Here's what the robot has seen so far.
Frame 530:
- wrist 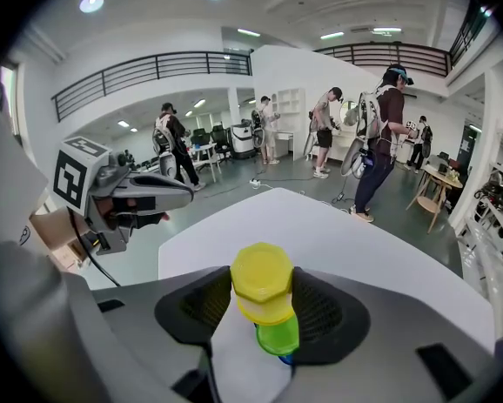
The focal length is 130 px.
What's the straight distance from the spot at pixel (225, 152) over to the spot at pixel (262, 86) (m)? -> 2.52
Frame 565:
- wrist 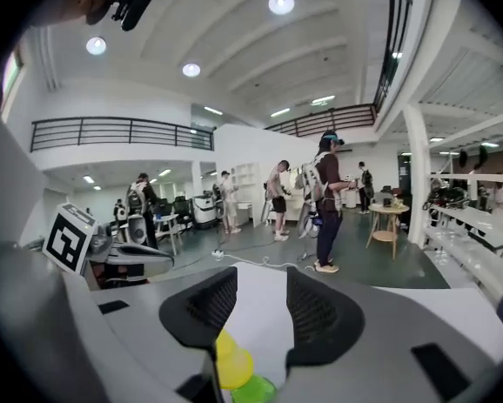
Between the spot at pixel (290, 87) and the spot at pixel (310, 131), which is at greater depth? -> spot at pixel (290, 87)
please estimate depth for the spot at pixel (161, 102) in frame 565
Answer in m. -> 3.45
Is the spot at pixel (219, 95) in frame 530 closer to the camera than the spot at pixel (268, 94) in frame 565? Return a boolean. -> True
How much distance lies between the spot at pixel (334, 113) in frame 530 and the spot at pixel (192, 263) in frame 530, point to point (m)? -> 3.69
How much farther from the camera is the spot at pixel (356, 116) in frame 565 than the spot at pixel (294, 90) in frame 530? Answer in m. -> 0.55
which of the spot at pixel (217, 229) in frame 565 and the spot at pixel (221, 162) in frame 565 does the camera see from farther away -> spot at pixel (221, 162) in frame 565
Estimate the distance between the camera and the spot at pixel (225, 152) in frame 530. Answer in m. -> 3.86
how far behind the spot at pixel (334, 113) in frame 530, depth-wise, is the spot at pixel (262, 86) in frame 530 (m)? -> 1.02
